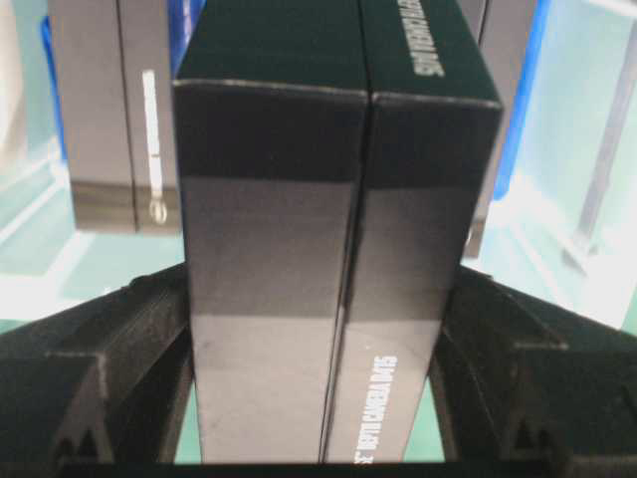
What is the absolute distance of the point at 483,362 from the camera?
100 mm

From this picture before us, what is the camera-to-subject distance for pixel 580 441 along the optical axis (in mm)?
77

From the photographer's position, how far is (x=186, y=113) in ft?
0.310

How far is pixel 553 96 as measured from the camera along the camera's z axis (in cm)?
34.6

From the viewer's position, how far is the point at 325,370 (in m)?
0.137

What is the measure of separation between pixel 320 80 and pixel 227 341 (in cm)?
5.9

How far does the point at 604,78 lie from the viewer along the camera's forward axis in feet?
0.996

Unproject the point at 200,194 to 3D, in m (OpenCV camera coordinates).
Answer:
(-0.019, -0.009, 0.106)

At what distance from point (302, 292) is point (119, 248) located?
0.780ft

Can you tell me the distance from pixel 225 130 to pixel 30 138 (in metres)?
0.302

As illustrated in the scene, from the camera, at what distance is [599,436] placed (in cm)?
7.8

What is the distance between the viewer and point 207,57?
0.096 m

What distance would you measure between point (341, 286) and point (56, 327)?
5.1cm

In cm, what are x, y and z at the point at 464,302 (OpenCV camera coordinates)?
(2.6, 0.9, 11.2)

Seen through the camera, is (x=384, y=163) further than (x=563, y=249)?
No

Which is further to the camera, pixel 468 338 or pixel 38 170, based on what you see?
pixel 38 170

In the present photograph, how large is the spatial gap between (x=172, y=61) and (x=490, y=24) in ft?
0.460

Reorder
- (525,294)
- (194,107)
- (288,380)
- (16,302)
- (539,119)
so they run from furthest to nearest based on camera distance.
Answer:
(539,119) → (16,302) → (288,380) → (525,294) → (194,107)

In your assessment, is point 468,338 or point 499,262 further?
point 499,262

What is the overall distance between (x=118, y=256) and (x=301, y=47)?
0.253m

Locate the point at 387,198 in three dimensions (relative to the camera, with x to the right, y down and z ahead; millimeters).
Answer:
(12, -8, 108)

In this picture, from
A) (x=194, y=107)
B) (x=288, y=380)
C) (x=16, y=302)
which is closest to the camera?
(x=194, y=107)

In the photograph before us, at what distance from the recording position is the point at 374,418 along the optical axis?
14.8 centimetres
